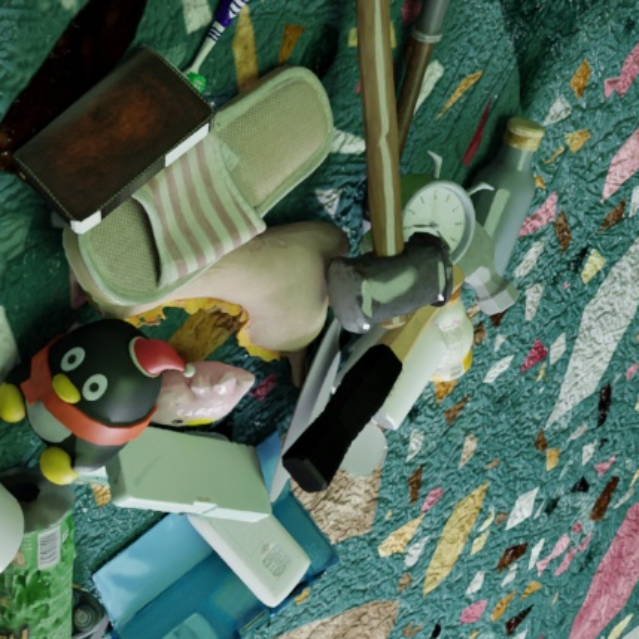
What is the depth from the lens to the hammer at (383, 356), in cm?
118.2
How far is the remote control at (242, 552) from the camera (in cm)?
125.0
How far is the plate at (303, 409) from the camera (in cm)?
120.9
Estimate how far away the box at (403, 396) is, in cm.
129.3
